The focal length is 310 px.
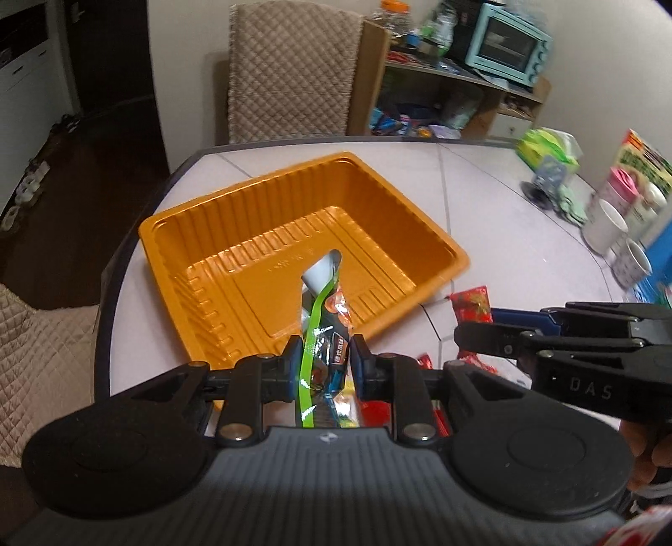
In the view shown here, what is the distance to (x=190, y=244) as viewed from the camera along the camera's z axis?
31.6 cm

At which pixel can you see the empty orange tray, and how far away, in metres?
(202, 235), 0.320 metres

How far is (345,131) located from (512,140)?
31.94 inches

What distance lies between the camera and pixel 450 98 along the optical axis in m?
1.24

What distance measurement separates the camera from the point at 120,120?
1873mm

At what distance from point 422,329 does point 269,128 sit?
0.96m

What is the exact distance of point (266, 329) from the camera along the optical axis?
298 millimetres

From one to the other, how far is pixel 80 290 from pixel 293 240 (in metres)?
1.21

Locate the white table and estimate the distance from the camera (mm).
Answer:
[504,235], 445 mm

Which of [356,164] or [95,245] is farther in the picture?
[95,245]

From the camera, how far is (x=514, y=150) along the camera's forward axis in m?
0.67

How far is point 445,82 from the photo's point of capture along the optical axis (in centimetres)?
125.2

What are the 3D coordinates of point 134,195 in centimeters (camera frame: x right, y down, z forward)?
(-101.2, -36.5, 138.1)

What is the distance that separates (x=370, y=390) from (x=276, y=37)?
1.06 m

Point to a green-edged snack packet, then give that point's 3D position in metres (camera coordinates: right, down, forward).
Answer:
(321, 332), at (-0.003, 0.031, 0.147)

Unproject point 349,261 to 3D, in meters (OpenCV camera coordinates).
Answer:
(0.024, -0.005, 0.364)

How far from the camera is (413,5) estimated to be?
3.059 feet

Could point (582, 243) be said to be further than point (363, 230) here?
Yes

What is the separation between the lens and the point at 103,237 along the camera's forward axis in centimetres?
120.1

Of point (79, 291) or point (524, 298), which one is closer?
point (524, 298)
